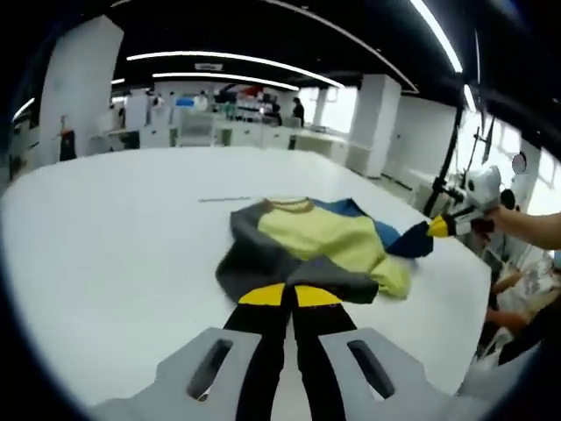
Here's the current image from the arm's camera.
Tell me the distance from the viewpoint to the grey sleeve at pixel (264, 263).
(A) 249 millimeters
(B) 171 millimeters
(A) 249 millimeters
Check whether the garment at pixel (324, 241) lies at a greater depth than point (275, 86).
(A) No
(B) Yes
(A) No
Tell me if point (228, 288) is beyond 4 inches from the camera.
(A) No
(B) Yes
(B) Yes
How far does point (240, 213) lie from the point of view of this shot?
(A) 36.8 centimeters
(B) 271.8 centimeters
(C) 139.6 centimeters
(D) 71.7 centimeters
(A) 36.8 centimeters
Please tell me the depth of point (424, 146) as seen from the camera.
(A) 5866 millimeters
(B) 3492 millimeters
(B) 3492 millimeters
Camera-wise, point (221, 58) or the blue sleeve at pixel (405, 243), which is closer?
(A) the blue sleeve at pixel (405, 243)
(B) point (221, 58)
(A) the blue sleeve at pixel (405, 243)
